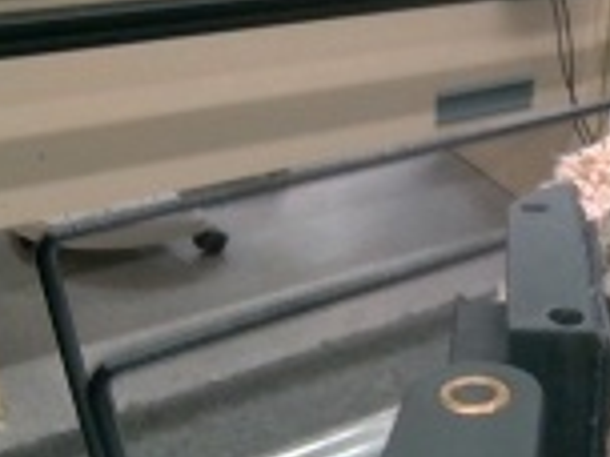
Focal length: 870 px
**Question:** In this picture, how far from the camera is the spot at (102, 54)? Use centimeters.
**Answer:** Its depth is about 132.3 centimeters.

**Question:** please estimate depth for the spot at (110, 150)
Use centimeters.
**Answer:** 138.4 centimeters or so.

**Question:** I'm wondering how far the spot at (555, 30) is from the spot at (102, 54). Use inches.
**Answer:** About 31.1 inches.

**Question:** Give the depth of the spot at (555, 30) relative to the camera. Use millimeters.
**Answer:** I'd estimate 1570 millimeters.

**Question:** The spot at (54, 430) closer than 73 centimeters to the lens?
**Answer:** No.

